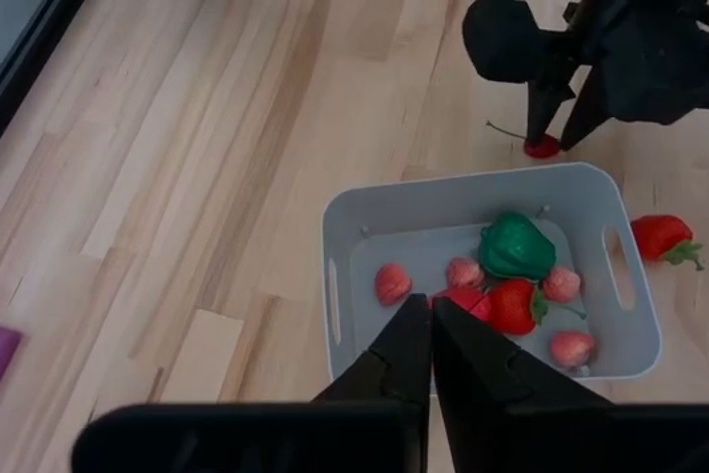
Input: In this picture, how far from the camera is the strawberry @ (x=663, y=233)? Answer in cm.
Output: 32.0 cm
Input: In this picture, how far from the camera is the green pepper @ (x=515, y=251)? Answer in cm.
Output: 30.9 cm
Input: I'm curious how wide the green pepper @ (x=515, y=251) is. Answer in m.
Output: 0.054 m
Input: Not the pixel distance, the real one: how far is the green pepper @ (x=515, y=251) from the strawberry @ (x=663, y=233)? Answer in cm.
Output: 11.6 cm
